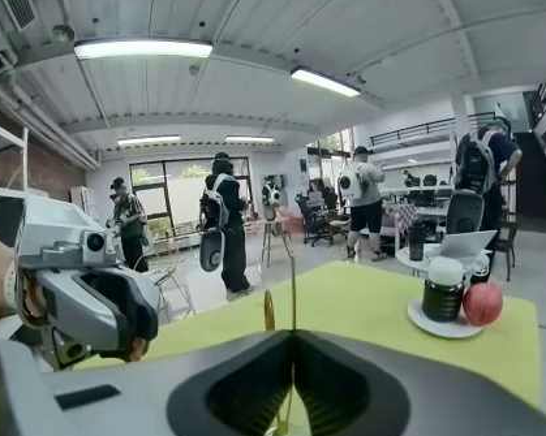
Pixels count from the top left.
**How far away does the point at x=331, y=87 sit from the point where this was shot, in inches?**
About 87.3 inches.

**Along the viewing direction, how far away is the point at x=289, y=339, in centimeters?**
About 9.5 centimeters.

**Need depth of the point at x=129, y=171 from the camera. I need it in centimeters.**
About 412.3 centimeters.

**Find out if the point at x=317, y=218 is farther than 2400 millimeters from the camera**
Yes.

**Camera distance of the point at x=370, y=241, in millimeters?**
About 2559 millimeters.

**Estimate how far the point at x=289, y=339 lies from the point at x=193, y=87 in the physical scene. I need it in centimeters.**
About 326.1 centimeters.

